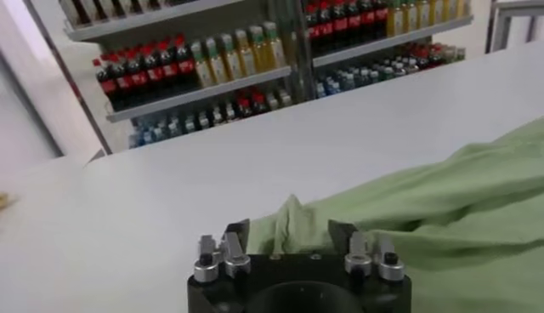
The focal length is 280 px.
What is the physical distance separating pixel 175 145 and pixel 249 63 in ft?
2.89

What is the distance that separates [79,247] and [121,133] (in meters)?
1.24

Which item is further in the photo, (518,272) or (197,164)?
(197,164)

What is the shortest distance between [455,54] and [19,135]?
8.756ft

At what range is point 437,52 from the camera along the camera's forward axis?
149.3 centimetres

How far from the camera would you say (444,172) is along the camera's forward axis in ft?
0.96

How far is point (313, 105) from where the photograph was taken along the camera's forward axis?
0.57 metres

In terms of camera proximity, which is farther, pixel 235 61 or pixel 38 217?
pixel 235 61

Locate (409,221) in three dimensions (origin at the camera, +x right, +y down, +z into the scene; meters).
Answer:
(0.127, 0.056, 0.258)

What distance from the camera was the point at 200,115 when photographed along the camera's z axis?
146.4 centimetres

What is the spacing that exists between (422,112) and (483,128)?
9.1 centimetres

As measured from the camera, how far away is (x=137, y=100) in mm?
1292

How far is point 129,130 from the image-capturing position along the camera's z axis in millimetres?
1534

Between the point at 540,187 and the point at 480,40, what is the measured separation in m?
1.73

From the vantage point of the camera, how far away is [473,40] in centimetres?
158.0

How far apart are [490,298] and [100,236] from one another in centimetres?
38.7

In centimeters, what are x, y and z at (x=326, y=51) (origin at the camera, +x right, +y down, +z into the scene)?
(26.7, -53.3, 136.2)

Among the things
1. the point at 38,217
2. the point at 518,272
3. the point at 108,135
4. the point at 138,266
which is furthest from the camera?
the point at 108,135

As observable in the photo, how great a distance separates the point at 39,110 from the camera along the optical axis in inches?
73.63

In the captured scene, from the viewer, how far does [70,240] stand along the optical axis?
344mm

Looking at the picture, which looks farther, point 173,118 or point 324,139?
point 173,118

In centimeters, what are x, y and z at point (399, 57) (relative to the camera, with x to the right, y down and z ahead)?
(71.9, -58.1, 156.6)

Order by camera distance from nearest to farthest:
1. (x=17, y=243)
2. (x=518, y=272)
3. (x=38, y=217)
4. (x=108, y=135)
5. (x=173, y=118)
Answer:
(x=518, y=272) < (x=17, y=243) < (x=38, y=217) < (x=108, y=135) < (x=173, y=118)
